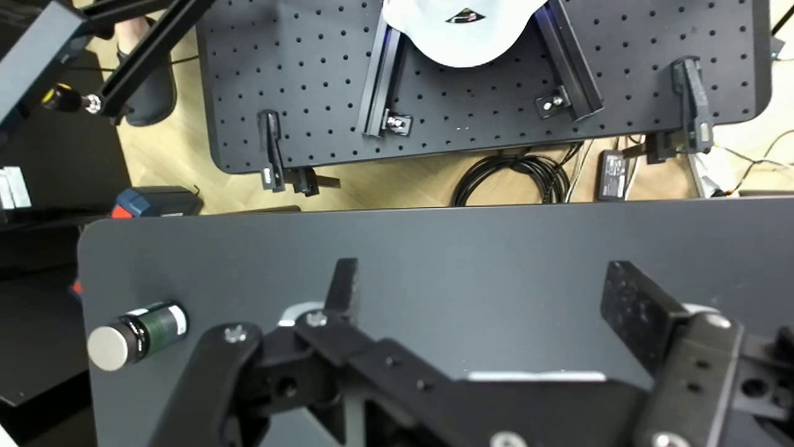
1. Check whether the width of the bottle is under 30 mm.
Options: No | Yes
No
2. Range to the perforated black plate?
Options: 599 mm | 263 mm | 397 mm | 174 mm
599 mm
3. the depth at the bottle?
Options: 1119 mm | 579 mm | 300 mm | 2162 mm
579 mm
